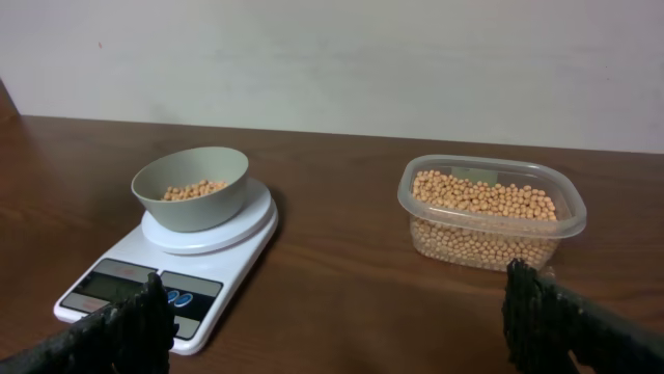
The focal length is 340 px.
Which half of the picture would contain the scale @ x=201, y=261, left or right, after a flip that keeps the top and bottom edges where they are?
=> Right
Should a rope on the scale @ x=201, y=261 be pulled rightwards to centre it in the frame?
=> Yes
